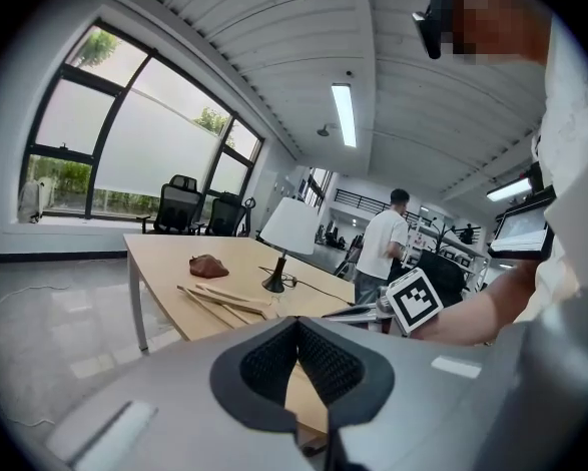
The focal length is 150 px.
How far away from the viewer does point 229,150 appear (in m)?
2.50

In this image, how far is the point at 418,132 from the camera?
1.60m

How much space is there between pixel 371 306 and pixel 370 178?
3778 millimetres

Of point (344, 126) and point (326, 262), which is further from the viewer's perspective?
point (326, 262)

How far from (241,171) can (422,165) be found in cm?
359.8

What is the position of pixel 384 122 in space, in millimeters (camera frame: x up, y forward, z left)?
(1704, 1773, -1338)

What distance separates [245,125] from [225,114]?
488 mm

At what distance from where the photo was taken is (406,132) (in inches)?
68.23

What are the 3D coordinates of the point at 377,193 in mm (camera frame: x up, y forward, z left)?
(1130, 3687, -2217)

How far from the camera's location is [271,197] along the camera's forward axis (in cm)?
294.5

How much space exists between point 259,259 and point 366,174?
11.402 ft

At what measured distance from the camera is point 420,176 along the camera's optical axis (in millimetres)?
2612

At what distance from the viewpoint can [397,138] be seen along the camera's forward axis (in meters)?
1.96

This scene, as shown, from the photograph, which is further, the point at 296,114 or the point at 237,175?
the point at 237,175

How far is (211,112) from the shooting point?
1902mm

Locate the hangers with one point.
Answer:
(225,298)

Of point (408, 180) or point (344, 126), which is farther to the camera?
point (408, 180)

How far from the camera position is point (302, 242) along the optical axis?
51.7 centimetres
